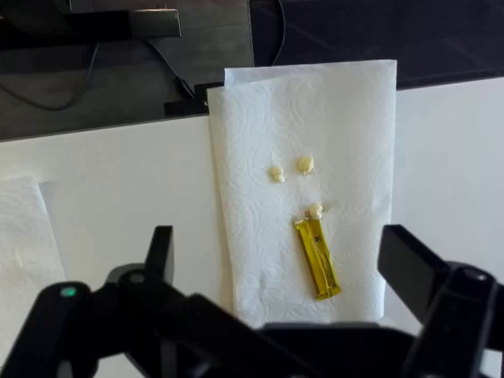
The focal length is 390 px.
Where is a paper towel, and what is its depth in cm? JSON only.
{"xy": [319, 113], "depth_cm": 36.8}
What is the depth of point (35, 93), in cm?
107.4
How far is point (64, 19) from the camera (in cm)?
90.8
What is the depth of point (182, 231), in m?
0.372
